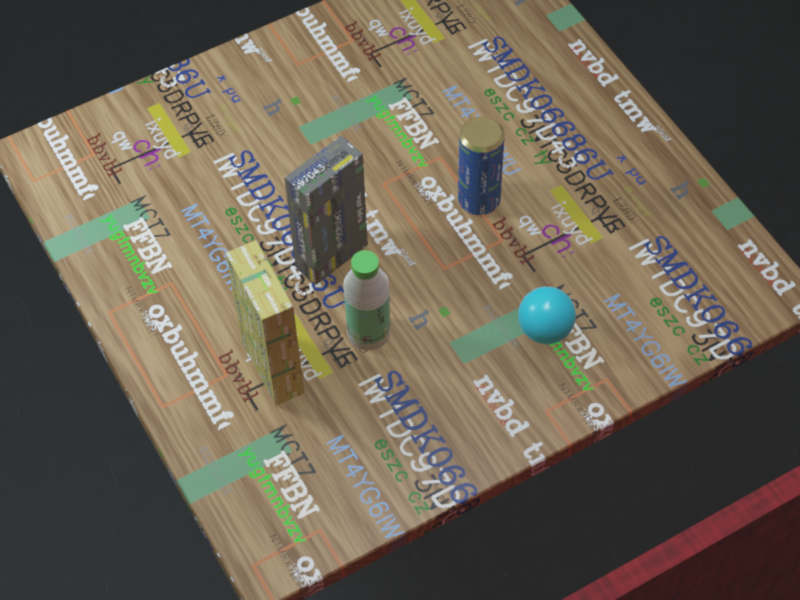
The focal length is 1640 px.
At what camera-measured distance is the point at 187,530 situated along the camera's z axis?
101.16 inches

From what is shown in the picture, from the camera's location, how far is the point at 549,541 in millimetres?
2550

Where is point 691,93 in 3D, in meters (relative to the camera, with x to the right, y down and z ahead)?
(0.539, -0.382, 3.035)

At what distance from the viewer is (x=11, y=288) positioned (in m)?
2.822

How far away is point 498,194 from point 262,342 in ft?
1.273

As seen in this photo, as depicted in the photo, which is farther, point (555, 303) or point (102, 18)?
point (102, 18)

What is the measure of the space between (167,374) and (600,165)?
601 mm

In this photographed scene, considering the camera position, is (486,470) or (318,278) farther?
(318,278)

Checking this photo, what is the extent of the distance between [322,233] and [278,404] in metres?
0.203

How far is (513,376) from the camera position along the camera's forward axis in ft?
6.214

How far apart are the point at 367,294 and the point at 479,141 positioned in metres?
0.237

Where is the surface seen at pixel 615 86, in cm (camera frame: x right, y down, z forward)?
(28.0, -27.7, 212.8)

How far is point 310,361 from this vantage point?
6.263 feet

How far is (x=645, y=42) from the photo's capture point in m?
3.105

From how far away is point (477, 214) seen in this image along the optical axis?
79.22 inches

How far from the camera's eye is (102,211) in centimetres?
203.1

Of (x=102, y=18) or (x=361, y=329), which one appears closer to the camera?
(x=361, y=329)
